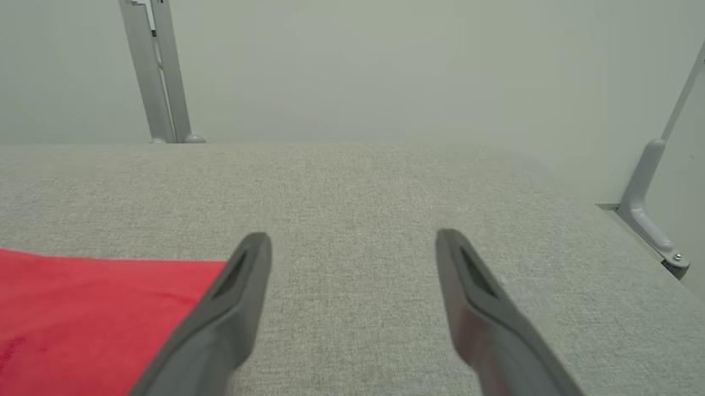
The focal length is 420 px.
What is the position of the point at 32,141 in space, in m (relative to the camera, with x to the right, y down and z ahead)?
(-0.588, -0.104, 0.735)

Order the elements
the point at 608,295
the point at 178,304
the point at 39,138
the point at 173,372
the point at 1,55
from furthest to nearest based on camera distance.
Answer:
the point at 39,138, the point at 1,55, the point at 608,295, the point at 178,304, the point at 173,372

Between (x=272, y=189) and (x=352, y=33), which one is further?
(x=352, y=33)

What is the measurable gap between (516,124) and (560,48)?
0.493 feet

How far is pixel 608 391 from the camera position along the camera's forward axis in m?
0.218

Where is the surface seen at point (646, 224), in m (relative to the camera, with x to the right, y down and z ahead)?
(0.646, 0.060, 0.923)

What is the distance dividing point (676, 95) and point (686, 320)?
2.404 ft

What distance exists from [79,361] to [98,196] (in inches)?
8.06

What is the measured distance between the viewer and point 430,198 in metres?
0.366

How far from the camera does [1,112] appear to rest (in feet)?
2.314

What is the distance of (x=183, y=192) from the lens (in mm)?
346

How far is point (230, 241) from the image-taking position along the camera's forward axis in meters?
0.294

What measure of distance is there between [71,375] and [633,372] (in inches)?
11.03

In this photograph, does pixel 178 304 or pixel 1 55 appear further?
pixel 1 55

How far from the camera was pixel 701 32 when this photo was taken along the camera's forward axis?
0.750 meters

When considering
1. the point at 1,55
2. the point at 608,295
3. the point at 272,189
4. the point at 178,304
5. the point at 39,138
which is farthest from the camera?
the point at 39,138

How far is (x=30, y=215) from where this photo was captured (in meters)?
0.305

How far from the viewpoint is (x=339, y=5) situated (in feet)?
2.248

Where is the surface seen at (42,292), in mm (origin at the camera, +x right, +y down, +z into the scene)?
(-154, 47, 197)

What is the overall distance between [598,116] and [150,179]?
0.814m

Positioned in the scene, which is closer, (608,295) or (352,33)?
(608,295)

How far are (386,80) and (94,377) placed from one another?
0.678 meters

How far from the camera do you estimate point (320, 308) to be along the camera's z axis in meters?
0.248
